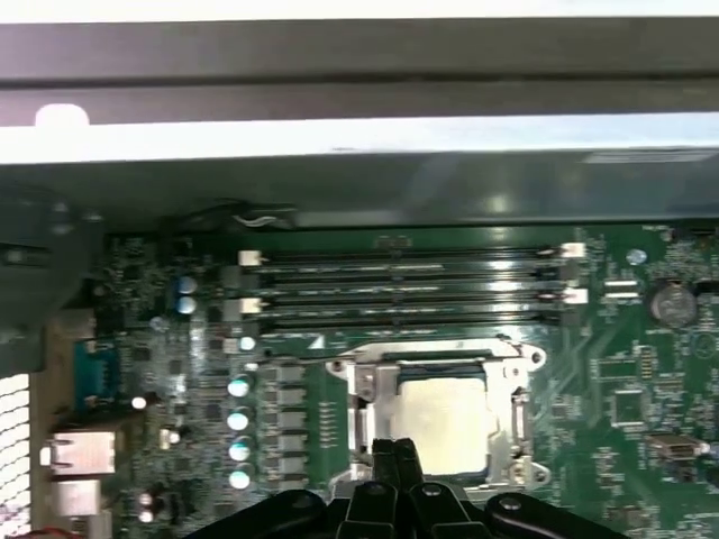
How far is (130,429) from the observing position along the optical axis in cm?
19.1

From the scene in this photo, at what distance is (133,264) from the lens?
0.21 meters

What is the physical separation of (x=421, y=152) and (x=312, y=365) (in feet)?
0.52

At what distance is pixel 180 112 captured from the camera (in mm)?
61

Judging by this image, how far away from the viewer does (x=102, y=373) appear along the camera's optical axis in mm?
199

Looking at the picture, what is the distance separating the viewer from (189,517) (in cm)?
20.3

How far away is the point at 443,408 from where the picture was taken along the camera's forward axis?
20.0cm

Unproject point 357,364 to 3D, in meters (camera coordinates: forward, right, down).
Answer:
(0.204, 0.000, 0.041)

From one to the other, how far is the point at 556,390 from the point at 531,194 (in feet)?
0.35

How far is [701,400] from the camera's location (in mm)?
214

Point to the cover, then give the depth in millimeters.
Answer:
(366,399), 203 millimeters

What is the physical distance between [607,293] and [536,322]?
0.04 metres

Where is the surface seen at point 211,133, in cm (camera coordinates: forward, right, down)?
(6.1, -2.0, -2.0)

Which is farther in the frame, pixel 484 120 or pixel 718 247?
pixel 718 247

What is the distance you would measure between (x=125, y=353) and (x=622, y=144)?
0.690ft

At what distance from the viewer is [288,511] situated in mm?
102

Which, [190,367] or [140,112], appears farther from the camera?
[190,367]

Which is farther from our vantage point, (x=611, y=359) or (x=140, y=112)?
(x=611, y=359)
